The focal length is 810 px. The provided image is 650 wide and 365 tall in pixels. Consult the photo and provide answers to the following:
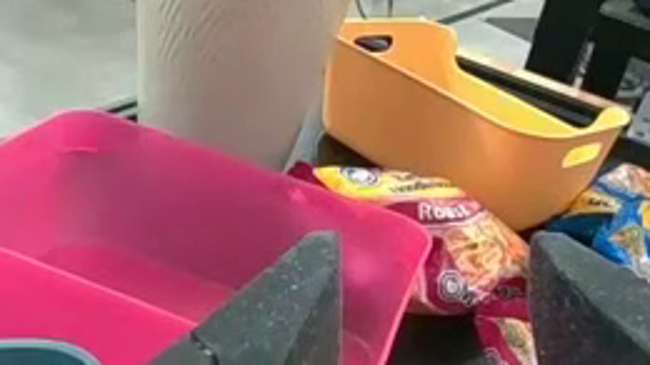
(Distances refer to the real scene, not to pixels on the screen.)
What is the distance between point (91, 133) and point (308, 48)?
5.28 inches

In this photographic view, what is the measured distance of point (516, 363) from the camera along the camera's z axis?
363mm

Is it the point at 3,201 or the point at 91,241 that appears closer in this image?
the point at 3,201

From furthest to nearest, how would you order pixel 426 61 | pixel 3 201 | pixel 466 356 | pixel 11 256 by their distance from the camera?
pixel 426 61, pixel 466 356, pixel 3 201, pixel 11 256

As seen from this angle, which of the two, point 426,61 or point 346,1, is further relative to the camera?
point 426,61

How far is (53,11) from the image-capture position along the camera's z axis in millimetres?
3207

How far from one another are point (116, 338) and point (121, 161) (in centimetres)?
13.5

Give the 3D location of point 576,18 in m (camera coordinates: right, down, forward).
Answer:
(0.353, -0.230, 1.107)

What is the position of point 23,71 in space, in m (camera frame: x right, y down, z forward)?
(-0.967, -0.361, 2.632)

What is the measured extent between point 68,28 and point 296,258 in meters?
3.193

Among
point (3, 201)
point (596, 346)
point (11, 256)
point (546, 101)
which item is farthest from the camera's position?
point (546, 101)

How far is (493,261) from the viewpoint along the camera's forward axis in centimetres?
41.8

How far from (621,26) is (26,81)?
2.033 meters

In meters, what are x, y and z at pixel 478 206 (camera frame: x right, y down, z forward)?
(0.088, 0.013, 0.460)

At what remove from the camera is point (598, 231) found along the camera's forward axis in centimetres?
47.8

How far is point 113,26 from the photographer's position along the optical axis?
10.572 ft

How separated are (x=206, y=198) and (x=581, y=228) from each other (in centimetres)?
26.5

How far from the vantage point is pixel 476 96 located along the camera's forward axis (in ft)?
2.109

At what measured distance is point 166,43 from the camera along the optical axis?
0.452 metres

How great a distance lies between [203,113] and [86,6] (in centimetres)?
312.3

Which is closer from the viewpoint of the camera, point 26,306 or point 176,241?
point 26,306

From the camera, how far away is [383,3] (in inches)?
158.07

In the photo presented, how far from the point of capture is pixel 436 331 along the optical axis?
1.368 ft
